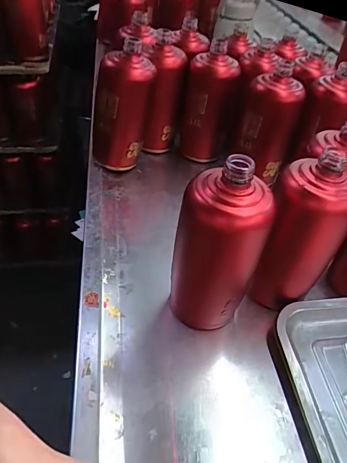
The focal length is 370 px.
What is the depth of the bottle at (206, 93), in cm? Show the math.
Endpoints: (219, 39), (201, 162)
True size ≈ 20.9 cm
Size in pixels = √((219 − 201)² + (162 − 39)²) = 124 px
Distance = focal length × true size / size in pixels = 370 × 20.9 / 124 = 62.4 cm
